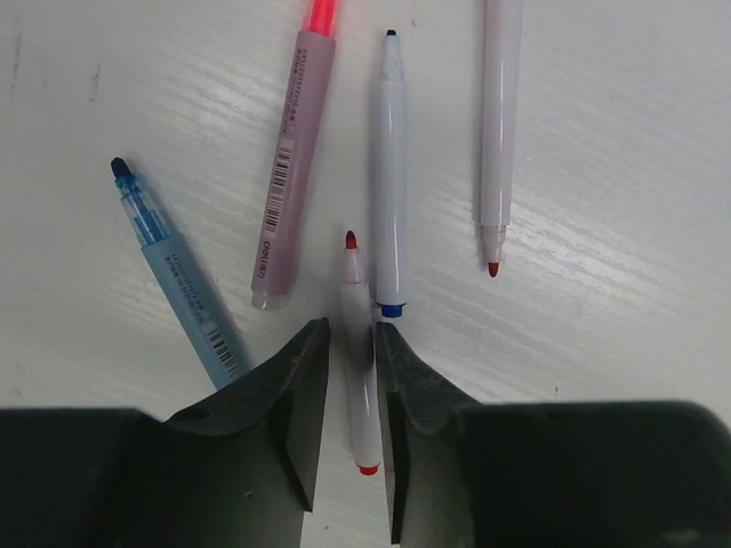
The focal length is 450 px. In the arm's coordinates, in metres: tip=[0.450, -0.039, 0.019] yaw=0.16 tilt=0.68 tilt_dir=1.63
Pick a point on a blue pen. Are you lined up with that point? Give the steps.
Blue pen: pixel (207, 324)
Where the gripper would land if lowered straight down: (351, 328)
Offset right in the image ~ -0.046 m
Offset up in the image ~ 0.004 m
Image right, in the arm's axes = (cos(yaw), sin(yaw)) = (cos(0.16), sin(0.16)) = (0.987, 0.159)
Image up, in the arm's axes = (-sin(yaw), cos(yaw)) = (-0.159, 0.987)
Move = offset right * image right + offset up * image up = -0.046 * (0.987, 0.159) + 0.004 * (-0.159, 0.987) = (-0.046, -0.003) m
Goal = tip + move = (0.450, -0.039) + (-0.046, -0.003) = (0.404, -0.042) m
Length of the move = sqrt((-0.046)**2 + (-0.003)**2) = 0.046 m
Lined up (within 0.02 m)? 0.046 >= 0.02, so no
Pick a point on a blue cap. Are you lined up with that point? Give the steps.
Blue cap: pixel (392, 311)
Where the gripper would land if lowered straight down: (351, 328)
Offset right in the image ~ 0.013 m
Offset up in the image ~ 0.007 m
Image right, in the arm's axes = (cos(yaw), sin(yaw)) = (cos(0.16), sin(0.16)) = (0.987, 0.159)
Image up, in the arm's axes = (-sin(yaw), cos(yaw)) = (-0.159, 0.987)
Move = offset right * image right + offset up * image up = 0.013 * (0.987, 0.159) + 0.007 * (-0.159, 0.987) = (0.012, 0.009) m
Goal = tip + move = (0.450, -0.039) + (0.012, 0.009) = (0.462, -0.030) m
Length of the move = sqrt(0.012**2 + 0.009**2) = 0.015 m
Lined up (within 0.02 m)? 0.015 < 0.02, so yes
